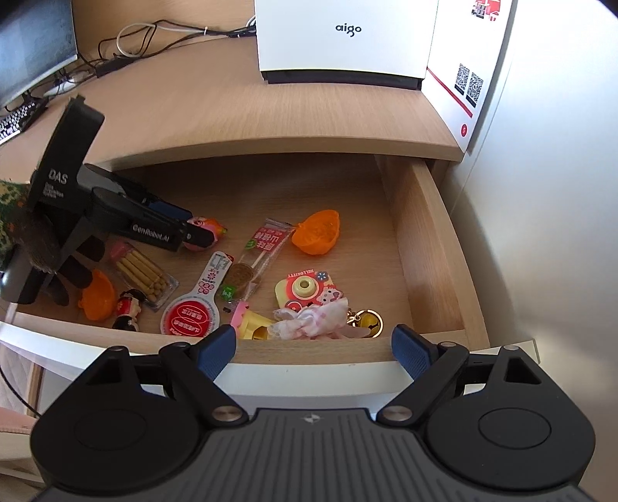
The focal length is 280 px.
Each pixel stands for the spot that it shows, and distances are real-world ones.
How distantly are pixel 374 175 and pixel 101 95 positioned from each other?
1.770ft

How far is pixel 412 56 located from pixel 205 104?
263 millimetres

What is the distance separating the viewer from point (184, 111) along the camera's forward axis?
283mm

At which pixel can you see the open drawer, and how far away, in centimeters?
(425, 247), 23.2 centimeters

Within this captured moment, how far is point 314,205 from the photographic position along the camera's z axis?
33.7 cm

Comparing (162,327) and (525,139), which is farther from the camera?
(162,327)

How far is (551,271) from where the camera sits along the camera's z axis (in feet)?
0.467

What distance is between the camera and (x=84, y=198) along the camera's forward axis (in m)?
0.158

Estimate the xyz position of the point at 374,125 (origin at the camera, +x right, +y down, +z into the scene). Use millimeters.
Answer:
(63, -126, 252)

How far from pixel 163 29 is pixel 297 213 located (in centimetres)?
70.3

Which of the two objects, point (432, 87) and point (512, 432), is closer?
point (512, 432)

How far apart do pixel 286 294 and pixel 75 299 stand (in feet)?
0.819

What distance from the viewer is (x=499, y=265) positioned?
205 millimetres

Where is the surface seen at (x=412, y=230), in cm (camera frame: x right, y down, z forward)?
(9.7, -2.5, 26.1)

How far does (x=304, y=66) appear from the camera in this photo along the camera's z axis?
0.300 meters

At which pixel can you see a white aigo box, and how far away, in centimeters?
(344,43), 27.4 centimeters

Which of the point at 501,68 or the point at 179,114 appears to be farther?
the point at 179,114

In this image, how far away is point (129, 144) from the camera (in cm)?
24.9

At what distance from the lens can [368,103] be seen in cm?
28.3
